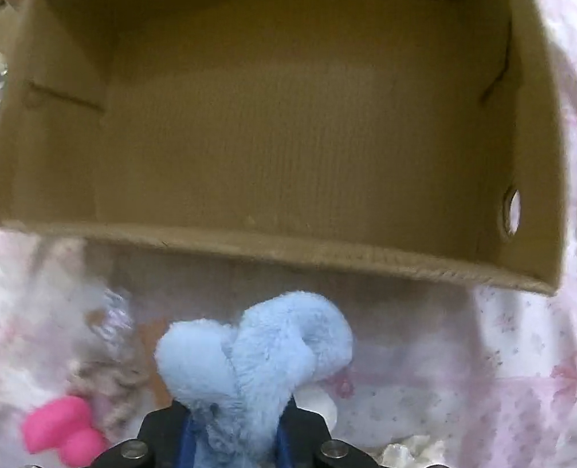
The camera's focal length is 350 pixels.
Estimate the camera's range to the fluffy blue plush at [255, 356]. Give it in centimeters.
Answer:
9.8
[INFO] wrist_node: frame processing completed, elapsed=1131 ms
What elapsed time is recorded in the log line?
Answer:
1131 ms
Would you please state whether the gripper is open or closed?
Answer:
Partly open, around the fluffy item
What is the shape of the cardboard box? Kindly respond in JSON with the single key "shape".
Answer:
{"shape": "rectangular"}
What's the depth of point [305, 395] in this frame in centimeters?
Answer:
11.2
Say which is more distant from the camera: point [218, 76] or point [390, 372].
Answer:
point [218, 76]
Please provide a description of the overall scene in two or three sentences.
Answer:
A brown cardboard box with nothing visible inside it stands on a pale surface with a pink floral pattern. In front of it, a fluffy light blue item is located at the dark gripper. Several other items lie nearby, including a bright pink object at the lower left and a cream-coloured object at the lower right.
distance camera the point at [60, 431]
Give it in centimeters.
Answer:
14.1
